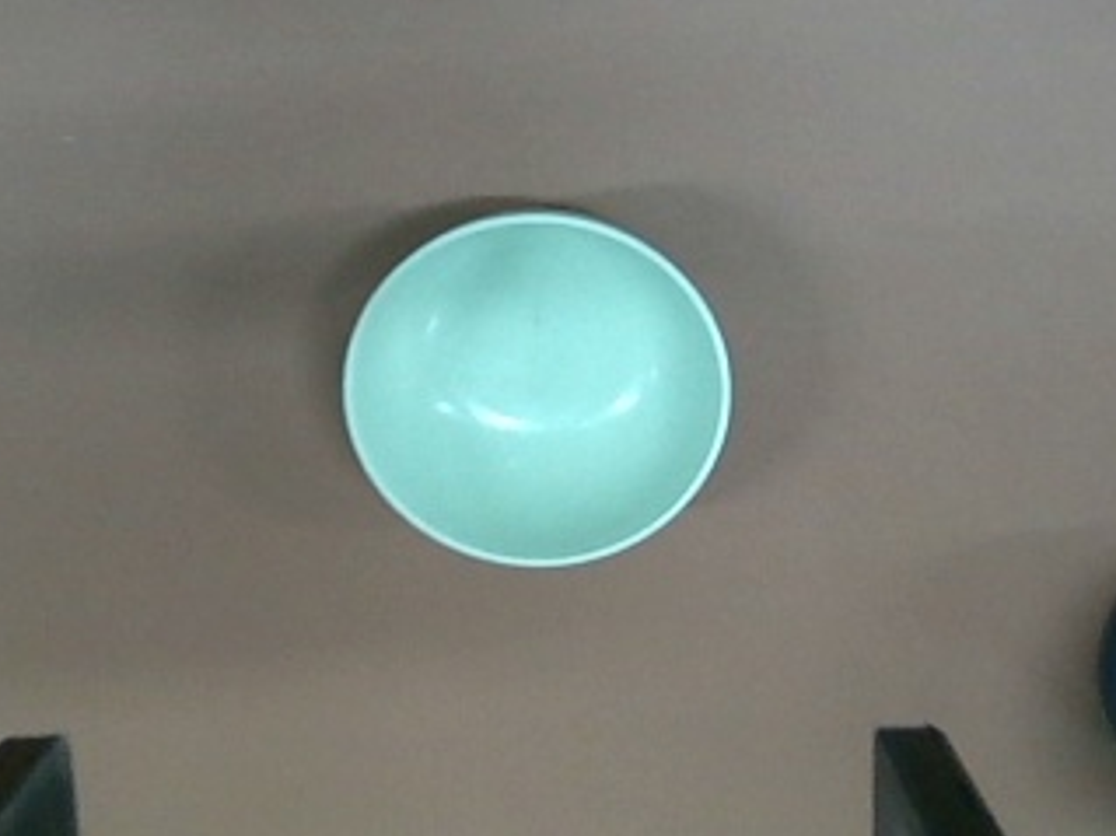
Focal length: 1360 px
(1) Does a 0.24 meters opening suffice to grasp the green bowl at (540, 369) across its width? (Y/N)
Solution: Y
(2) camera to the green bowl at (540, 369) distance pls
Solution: about 0.515 meters
